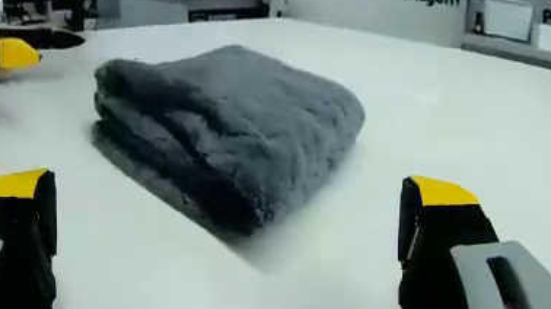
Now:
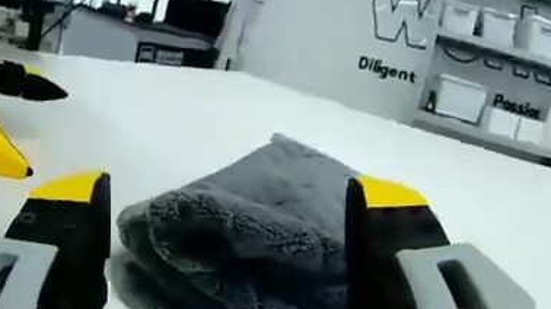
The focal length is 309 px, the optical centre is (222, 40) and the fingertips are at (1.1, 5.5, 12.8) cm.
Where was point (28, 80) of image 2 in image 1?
[55, 36]
